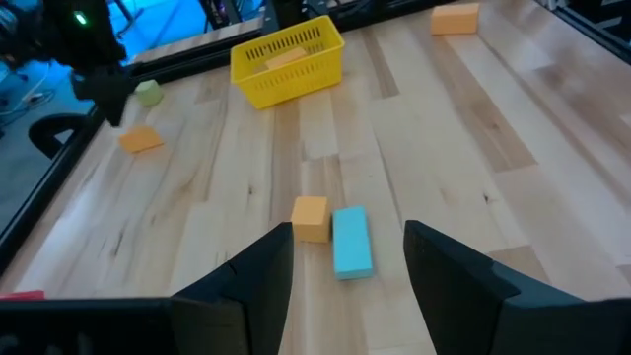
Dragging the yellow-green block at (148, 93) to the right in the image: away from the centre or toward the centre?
Toward the centre.
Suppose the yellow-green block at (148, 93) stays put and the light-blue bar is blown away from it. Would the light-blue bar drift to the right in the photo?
Yes.
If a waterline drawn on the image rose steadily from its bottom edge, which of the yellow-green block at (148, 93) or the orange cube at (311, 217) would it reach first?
The orange cube.
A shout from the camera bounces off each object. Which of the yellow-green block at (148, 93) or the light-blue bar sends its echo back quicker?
The light-blue bar.
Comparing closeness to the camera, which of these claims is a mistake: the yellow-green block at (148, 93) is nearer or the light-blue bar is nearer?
The yellow-green block is nearer.
